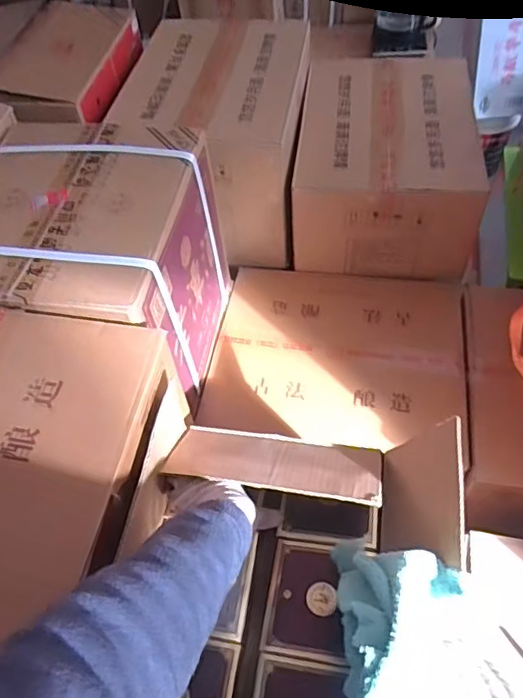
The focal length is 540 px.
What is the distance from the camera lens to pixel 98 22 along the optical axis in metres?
1.054

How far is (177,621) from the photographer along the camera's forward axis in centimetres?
33.1

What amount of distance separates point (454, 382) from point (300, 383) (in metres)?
0.246

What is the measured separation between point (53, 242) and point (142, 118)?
1.226 feet

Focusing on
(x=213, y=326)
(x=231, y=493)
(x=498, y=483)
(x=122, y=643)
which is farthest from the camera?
(x=213, y=326)

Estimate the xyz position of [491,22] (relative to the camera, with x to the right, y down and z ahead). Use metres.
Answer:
(0.740, -1.047, 1.744)

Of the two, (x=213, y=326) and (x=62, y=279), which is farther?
(x=213, y=326)

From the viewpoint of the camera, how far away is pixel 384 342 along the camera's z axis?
92.9cm

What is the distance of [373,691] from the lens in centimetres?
35.0

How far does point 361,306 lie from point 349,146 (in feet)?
0.934

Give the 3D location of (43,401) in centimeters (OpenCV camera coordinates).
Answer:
(-21.3, 5.1, 53.0)

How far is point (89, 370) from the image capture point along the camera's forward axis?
548mm

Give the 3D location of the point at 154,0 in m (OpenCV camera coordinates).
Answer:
(-0.416, -1.349, 2.096)

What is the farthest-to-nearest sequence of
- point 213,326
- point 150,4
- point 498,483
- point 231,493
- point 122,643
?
point 150,4 → point 213,326 → point 498,483 → point 231,493 → point 122,643

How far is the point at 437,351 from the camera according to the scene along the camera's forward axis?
91.5 cm

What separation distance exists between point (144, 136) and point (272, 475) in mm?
632

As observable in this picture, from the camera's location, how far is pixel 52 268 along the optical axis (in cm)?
63.8

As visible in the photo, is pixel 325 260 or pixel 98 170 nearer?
pixel 98 170

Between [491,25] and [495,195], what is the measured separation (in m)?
0.836

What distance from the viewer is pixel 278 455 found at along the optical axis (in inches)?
23.22

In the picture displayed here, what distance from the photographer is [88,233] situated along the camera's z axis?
67.5cm

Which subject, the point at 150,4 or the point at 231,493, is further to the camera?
the point at 150,4

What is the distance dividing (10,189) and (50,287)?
218 millimetres
